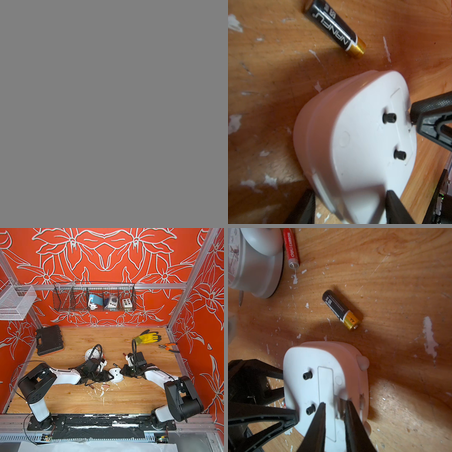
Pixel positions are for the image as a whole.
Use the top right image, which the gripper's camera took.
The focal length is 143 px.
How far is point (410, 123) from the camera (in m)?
0.13
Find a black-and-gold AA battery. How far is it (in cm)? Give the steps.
Location: (335, 26)
Opposite edges: (328, 35), (343, 20)
Span in pixels = √((343 − 328)² + (35 − 20)²) = 21 px
True span ≈ 1.3 cm
Distance from the camera = focal length × true span ÷ span in pixels = 143 × 1.3 ÷ 21 = 8.9 cm
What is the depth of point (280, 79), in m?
0.08
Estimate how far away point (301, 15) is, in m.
0.09
